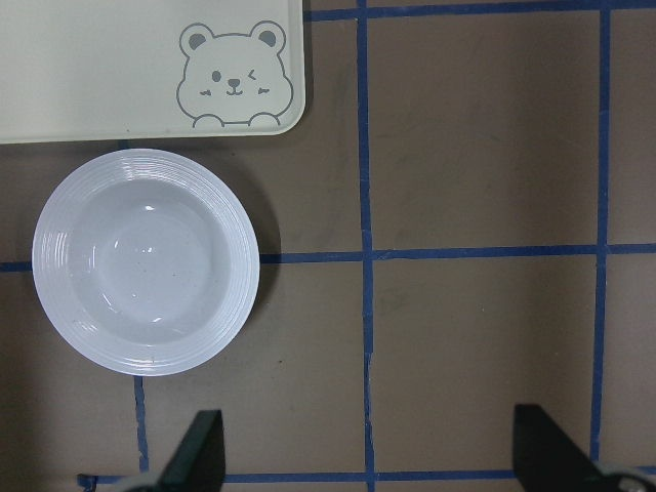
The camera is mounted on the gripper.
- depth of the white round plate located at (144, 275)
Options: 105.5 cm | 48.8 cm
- 48.8 cm
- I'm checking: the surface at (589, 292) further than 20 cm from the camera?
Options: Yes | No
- Yes
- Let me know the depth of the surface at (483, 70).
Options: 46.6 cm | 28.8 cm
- 46.6 cm
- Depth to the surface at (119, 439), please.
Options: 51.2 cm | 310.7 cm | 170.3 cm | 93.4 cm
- 51.2 cm
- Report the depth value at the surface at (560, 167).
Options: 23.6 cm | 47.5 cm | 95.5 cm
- 47.5 cm
